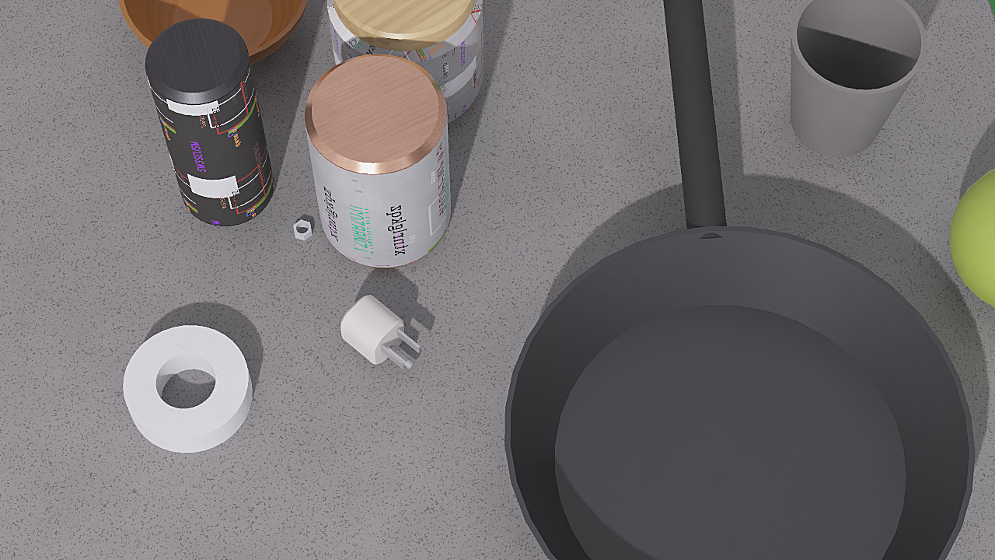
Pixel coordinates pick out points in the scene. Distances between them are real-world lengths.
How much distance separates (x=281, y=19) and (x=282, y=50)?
0.061ft

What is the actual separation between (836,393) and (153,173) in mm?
406

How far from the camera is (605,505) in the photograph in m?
0.985

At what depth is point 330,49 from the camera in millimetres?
1125

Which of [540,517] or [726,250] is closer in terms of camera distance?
[540,517]

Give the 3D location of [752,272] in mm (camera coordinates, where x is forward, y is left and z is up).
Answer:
(1028, -139, 4)

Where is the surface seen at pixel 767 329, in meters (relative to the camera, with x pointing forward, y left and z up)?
(1.034, -0.148, -0.027)

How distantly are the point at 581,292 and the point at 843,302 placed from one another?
14.3 centimetres

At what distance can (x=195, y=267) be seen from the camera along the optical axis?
1055 mm

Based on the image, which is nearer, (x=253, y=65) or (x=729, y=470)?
(x=729, y=470)

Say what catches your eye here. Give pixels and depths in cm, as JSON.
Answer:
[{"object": "can", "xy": [380, 159], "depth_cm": 96.0}, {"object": "plug", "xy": [376, 332], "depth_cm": 100.3}]

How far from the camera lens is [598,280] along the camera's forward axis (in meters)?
1.008

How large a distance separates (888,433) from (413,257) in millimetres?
276

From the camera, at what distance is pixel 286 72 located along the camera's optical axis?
1117 mm

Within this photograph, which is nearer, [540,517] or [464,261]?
[540,517]

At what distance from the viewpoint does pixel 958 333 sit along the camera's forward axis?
1037 millimetres

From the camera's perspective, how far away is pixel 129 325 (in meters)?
1.039

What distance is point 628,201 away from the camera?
1076 mm
